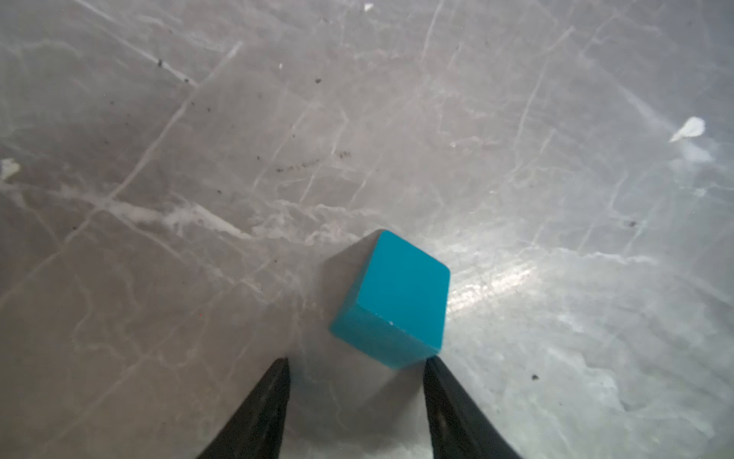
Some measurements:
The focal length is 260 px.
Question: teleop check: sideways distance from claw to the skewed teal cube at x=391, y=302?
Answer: 1.1 centimetres to the right

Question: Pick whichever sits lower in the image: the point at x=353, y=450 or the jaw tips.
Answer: the point at x=353, y=450

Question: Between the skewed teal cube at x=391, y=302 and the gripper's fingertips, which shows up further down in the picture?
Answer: the gripper's fingertips

